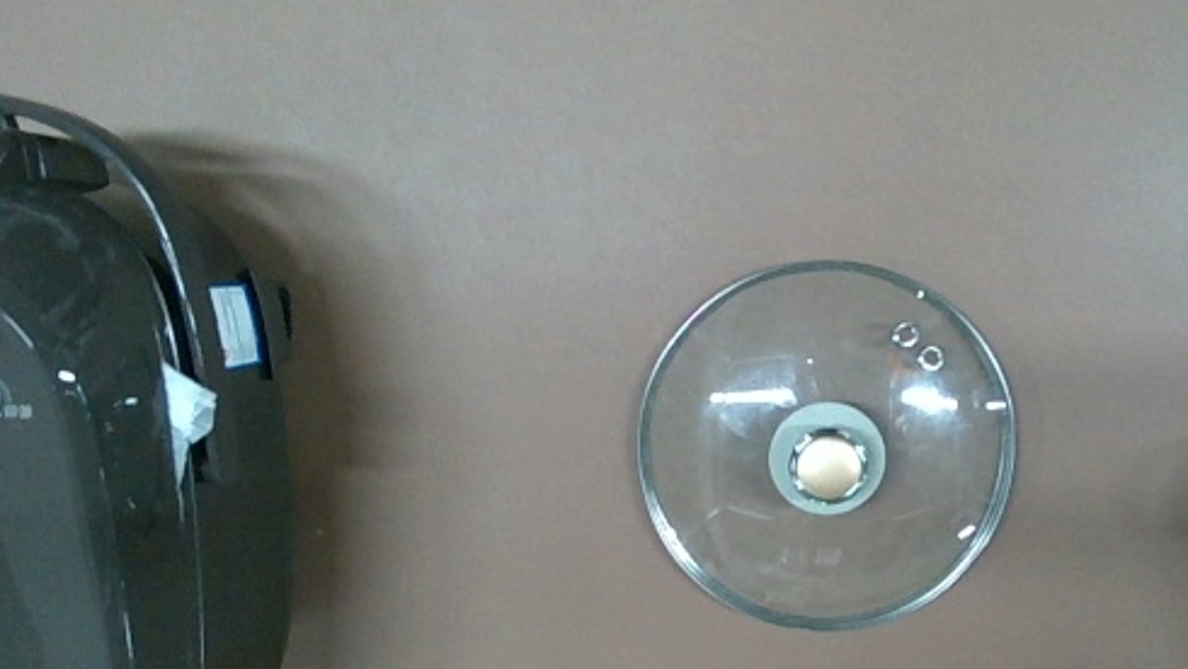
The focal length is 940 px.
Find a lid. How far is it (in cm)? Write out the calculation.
Pixel: (825, 444)
Opposite edges: (638, 446), (1014, 446)
Apparent size = 1014 − 638 = 376 px
Real size ≈ 24.2 cm
Depth = focal length × real size / apparent size = 940 × 24.2 / 376 = 60.5 cm
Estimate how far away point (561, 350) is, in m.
0.604
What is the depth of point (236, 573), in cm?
52.1
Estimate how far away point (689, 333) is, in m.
0.597
